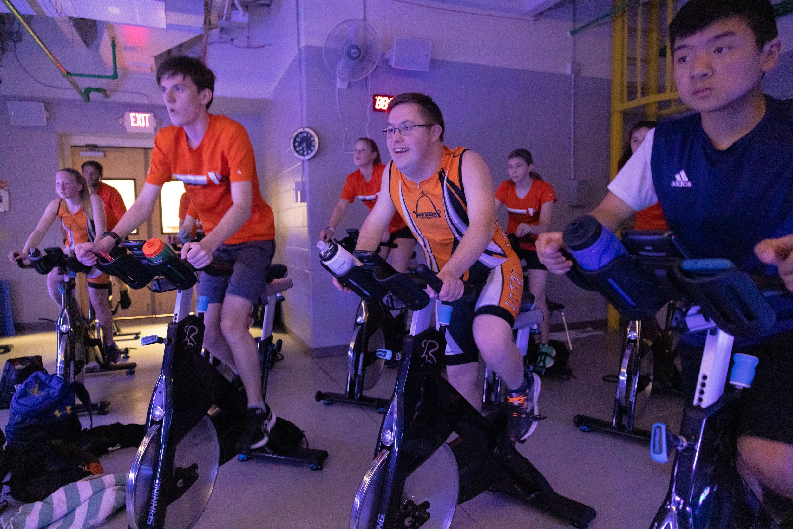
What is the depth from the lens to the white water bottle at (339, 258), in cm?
125.1
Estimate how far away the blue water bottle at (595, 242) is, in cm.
91.2
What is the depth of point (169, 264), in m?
1.554
